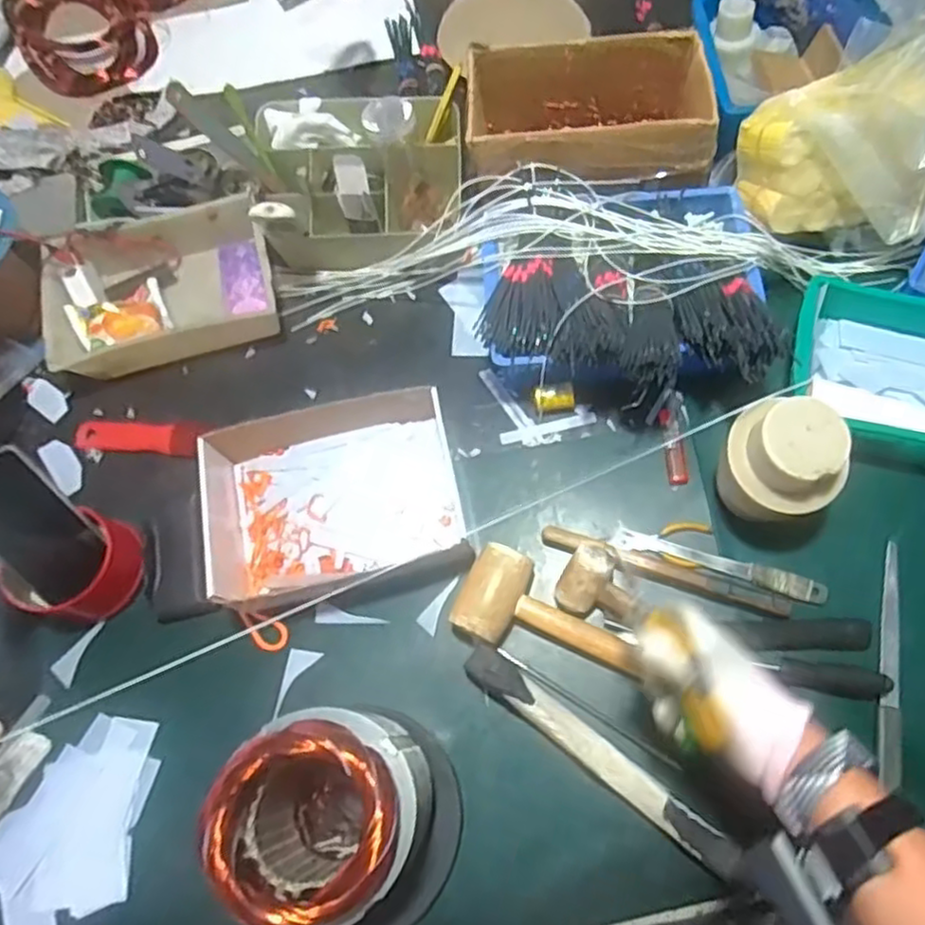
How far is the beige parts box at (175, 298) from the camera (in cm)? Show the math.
Edge pixels: (42, 320), (270, 262)
Physical size ≈ 27.1 cm
Apparent size = sqrt((270 - 42)^2 + (320 - 262)^2) = 235 px
Focal length ≈ 690 px
Distance = focal length * physical size / apparent size = 690 * 27.1 / 235 = 79.6 cm
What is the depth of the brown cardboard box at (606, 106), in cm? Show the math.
Edge pixels: (466, 106), (716, 106)
Physical size ≈ 29.5 cm
Apparent size = 716 - 466 = 250 px
Distance = focal length * physical size / apparent size = 690 * 29.5 / 250 = 81.4 cm
